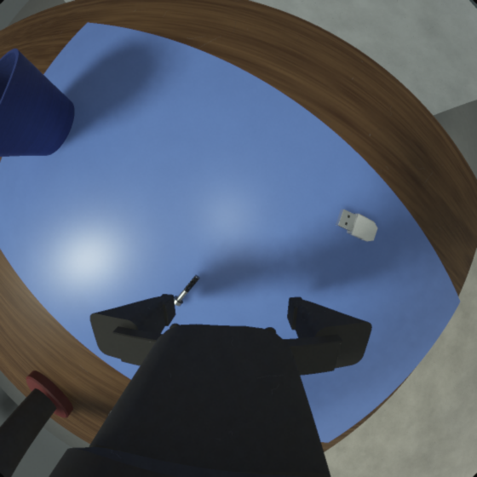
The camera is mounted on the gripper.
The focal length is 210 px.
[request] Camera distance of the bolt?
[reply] ~0.135 metres
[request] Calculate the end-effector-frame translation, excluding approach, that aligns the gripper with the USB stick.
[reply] 0.087 metres right; 0.050 metres up
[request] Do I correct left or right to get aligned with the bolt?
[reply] Left
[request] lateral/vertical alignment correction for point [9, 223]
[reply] 0.247 metres left; 0.057 metres up
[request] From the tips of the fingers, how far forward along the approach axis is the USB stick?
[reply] ~0.016 metres
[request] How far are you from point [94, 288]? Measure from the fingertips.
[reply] ~0.115 metres
